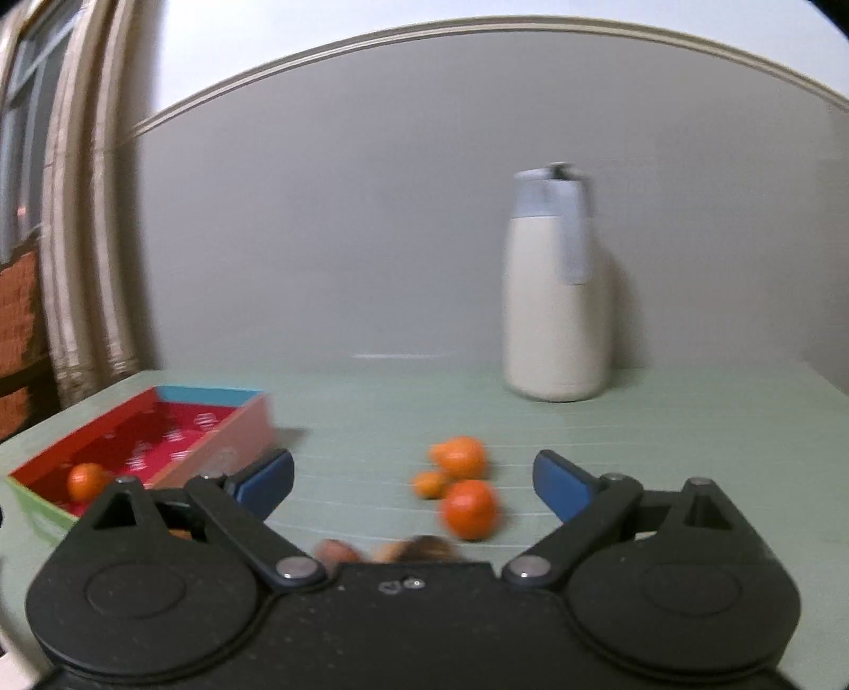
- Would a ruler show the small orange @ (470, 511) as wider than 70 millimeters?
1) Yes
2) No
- 2
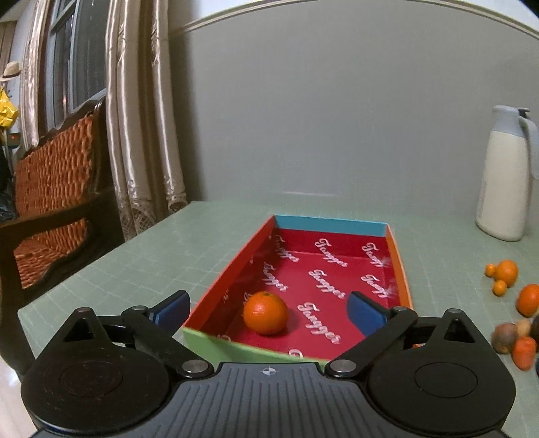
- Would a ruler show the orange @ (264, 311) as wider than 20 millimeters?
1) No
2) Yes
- 2
